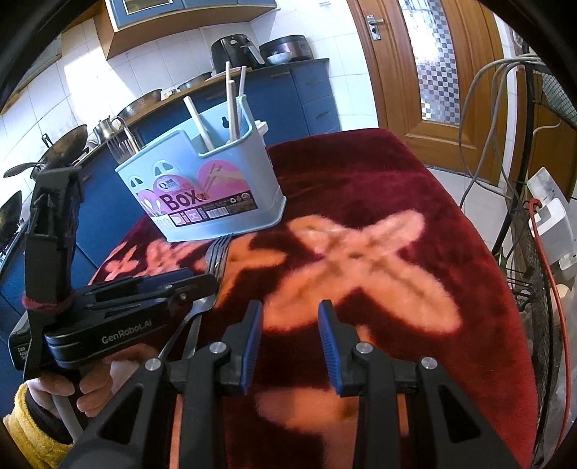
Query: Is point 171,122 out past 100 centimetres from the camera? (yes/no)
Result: no
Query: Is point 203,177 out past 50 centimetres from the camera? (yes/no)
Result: no
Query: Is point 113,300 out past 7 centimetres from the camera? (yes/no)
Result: yes
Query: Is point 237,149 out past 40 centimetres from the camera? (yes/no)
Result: no
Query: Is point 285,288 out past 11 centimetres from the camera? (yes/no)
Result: yes
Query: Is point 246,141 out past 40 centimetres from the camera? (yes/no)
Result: no
